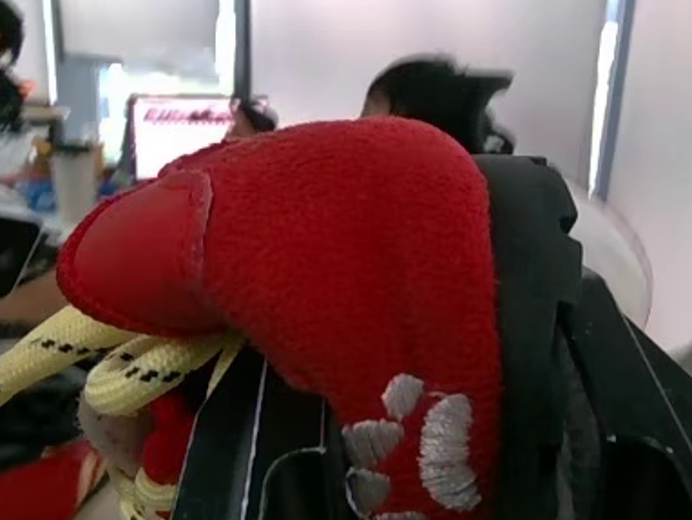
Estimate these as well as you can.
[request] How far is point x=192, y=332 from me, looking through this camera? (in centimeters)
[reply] 7.8
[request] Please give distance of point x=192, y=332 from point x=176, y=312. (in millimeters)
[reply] 4
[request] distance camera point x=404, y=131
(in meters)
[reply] 0.071
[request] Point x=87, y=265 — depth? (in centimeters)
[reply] 8.4
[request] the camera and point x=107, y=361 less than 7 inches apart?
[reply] yes
